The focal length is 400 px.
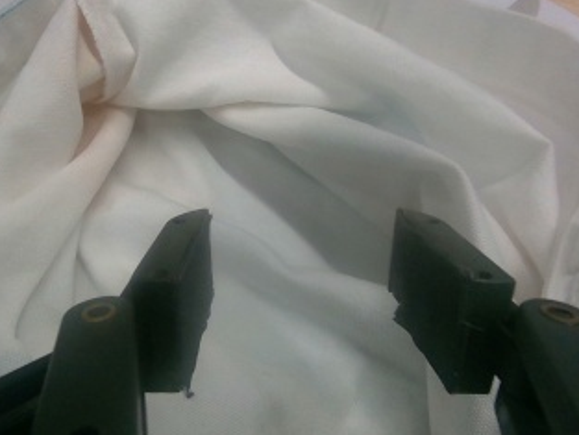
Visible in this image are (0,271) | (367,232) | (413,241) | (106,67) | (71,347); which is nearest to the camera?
(71,347)

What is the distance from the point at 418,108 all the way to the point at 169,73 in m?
0.112

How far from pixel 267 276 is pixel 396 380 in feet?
0.214

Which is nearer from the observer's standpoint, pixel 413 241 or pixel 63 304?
pixel 413 241

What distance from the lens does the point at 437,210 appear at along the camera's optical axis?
0.136 metres

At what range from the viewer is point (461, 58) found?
0.600 ft

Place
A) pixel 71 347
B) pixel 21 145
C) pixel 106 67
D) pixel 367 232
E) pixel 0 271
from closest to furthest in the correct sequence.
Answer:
pixel 71 347, pixel 0 271, pixel 21 145, pixel 106 67, pixel 367 232

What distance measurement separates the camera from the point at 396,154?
5.48 inches

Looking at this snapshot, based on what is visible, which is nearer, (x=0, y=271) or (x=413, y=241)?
(x=413, y=241)

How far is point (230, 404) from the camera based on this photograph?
154 mm

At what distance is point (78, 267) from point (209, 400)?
77 mm

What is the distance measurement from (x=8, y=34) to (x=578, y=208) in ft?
0.715

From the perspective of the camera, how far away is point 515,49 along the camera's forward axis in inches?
6.67

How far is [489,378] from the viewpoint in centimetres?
7.5

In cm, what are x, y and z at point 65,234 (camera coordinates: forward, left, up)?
(15.2, 8.8, -0.7)

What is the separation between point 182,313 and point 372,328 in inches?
4.01

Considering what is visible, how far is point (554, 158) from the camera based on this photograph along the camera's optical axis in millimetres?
156

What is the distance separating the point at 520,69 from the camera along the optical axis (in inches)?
6.69

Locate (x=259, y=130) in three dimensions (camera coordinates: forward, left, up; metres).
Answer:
(0.191, 0.014, 0.041)

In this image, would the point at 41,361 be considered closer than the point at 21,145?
Yes

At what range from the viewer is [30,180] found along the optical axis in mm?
146

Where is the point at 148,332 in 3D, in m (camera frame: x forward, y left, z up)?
(0.075, 0.027, -0.022)
